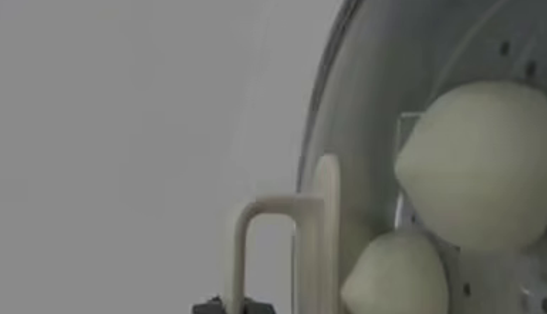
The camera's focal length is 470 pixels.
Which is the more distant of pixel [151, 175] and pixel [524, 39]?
pixel [151, 175]

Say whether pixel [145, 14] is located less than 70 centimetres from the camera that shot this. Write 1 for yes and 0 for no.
1

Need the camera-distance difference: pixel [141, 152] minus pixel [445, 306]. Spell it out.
twenty-four centimetres

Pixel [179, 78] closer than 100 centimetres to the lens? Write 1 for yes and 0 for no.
1

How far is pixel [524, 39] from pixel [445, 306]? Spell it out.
fifteen centimetres

